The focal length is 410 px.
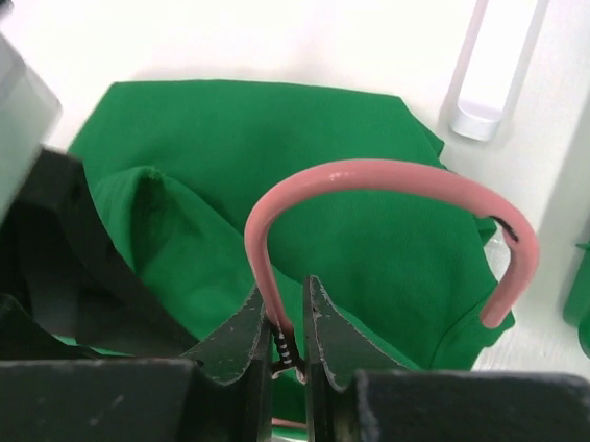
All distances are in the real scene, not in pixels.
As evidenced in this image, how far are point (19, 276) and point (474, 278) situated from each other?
8.89 inches

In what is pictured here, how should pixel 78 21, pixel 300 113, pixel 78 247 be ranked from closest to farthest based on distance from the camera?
pixel 78 247
pixel 300 113
pixel 78 21

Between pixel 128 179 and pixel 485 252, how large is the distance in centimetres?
23.2

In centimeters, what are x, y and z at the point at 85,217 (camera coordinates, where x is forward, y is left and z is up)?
(13.7, 7.0, 0.1)

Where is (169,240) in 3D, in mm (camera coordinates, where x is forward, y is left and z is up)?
(267, 82, -13)

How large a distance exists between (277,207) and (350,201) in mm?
173

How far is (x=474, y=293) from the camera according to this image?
0.239 metres

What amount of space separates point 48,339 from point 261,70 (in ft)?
0.767

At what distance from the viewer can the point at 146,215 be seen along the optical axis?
259mm

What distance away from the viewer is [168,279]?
0.868 feet

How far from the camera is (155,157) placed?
0.278m

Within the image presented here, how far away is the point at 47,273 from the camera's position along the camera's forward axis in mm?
138

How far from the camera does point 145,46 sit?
0.312 metres

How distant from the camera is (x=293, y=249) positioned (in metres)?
0.254

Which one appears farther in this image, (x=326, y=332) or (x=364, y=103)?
(x=364, y=103)

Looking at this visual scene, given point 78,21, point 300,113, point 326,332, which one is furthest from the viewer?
point 78,21

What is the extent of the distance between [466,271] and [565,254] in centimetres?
7.6

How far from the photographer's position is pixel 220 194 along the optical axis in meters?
0.264

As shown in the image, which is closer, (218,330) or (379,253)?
(218,330)

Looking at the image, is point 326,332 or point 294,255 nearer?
point 326,332

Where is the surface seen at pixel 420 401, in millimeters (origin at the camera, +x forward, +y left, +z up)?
(32, -10, -14)

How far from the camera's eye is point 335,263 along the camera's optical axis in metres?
0.248

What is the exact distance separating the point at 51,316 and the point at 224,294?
0.110m
